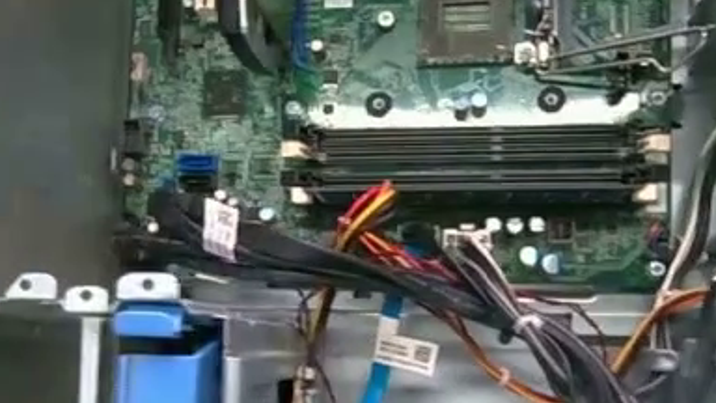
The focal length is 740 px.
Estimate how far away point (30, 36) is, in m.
0.26
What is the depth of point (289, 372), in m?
0.27
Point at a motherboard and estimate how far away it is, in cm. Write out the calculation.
Location: (446, 27)
Opposite edges: (134, 44), (672, 78)
Span in the image = √((672 − 134)² + (78 − 44)²) = 539 px
Actual span ≈ 24.2 cm
Distance from the camera = focal length × actual span ÷ span in the image = 740 × 24.2 ÷ 539 = 33.2 cm
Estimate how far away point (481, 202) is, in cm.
30.9
